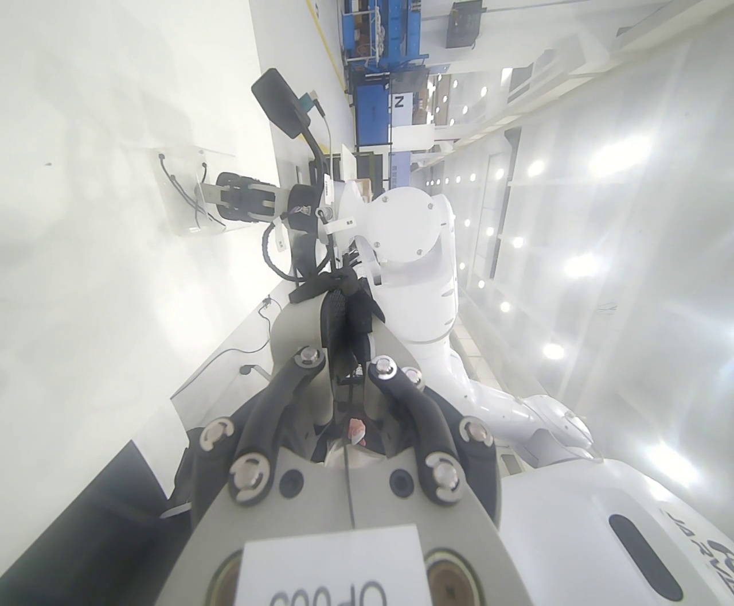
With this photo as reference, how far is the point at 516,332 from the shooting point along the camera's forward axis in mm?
5268

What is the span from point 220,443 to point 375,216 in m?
0.234

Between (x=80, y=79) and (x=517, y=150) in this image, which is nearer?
(x=80, y=79)

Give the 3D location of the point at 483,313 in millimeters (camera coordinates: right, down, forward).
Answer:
(3070, 296, 6025)

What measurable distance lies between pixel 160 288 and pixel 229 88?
0.337m

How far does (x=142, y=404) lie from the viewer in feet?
0.832

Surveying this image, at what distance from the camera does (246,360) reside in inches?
64.85

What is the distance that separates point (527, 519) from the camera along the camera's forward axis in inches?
12.72

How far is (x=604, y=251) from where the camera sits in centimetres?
391.3

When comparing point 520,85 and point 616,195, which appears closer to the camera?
point 616,195

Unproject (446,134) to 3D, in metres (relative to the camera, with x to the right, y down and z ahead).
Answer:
(2.132, -3.769, 5.798)

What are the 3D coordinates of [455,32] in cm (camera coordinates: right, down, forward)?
(163.8, -429.6, 410.4)

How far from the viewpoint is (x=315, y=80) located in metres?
3.155

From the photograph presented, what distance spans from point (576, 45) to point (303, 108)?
6071mm

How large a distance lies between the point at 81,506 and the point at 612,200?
576.6 cm

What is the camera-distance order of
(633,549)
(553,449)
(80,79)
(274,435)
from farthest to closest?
(553,449), (633,549), (80,79), (274,435)

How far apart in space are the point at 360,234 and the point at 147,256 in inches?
8.64

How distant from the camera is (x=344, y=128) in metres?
4.770

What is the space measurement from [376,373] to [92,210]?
0.272 m

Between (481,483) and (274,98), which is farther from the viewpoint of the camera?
(274,98)

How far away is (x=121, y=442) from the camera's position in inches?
9.17

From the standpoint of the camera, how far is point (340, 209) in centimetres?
27.0

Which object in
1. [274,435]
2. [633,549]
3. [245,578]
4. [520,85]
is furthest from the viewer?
[520,85]
